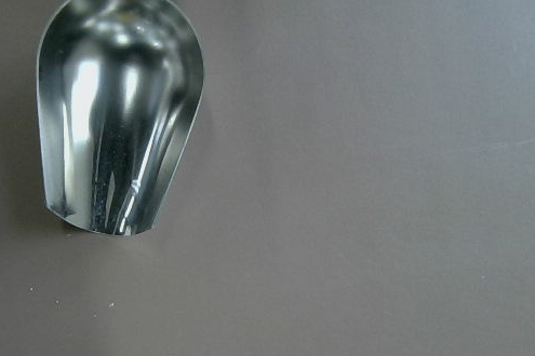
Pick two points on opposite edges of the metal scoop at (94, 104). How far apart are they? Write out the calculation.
Physical span ≈ 9.3 cm
Endpoints: (38, 104), (198, 104)
Span in the image = 198 − 38 = 160 px
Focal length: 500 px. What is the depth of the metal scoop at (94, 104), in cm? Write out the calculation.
Distance = focal length × physical span / span in the image = 500 × 9.3 / 160 = 29.1 cm
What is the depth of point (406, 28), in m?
0.326
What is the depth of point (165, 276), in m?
0.331
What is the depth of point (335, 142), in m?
0.328
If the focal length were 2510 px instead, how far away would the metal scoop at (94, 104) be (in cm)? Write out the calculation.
Distance = focal length × physical span / span in the image = 2510 × 9.3 / 160 = 145.9 cm
